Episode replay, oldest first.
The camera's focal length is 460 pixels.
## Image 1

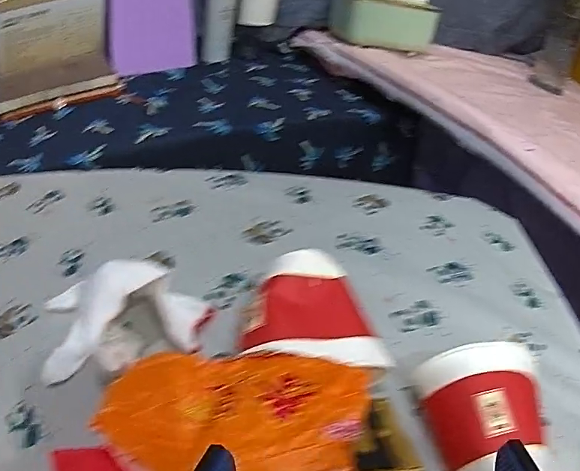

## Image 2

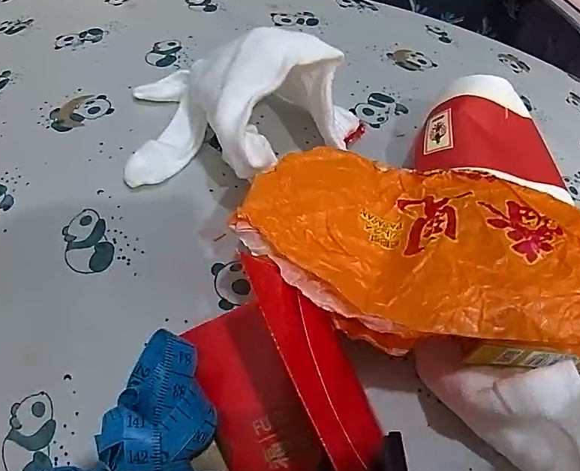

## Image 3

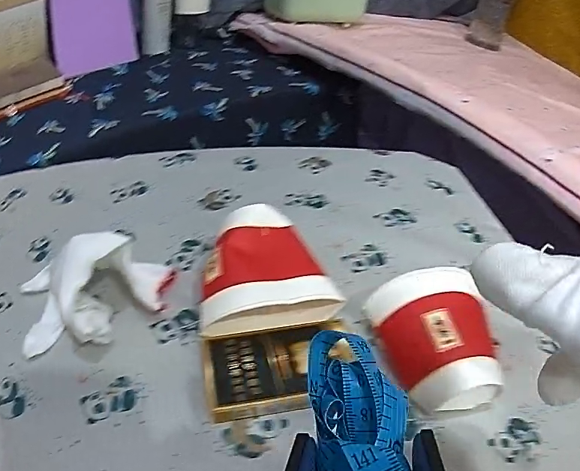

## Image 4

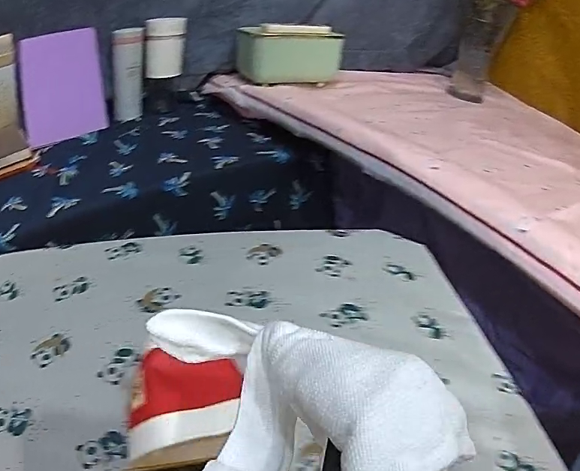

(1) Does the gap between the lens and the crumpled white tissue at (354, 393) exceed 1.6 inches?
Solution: Yep.
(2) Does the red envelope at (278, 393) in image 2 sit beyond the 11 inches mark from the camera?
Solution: Nope.
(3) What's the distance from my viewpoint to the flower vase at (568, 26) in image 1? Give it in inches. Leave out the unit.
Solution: 35.4
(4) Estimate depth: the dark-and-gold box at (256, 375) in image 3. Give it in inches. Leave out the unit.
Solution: 10.1
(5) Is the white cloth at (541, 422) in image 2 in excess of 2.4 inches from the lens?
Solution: Yep.
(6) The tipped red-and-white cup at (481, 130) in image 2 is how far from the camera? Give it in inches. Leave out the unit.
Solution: 7.9
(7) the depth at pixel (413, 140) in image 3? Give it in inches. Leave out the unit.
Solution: 31.8
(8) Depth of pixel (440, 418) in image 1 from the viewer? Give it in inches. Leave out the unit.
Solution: 9.3
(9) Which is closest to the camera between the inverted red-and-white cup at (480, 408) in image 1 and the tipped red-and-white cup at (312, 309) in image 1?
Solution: inverted red-and-white cup
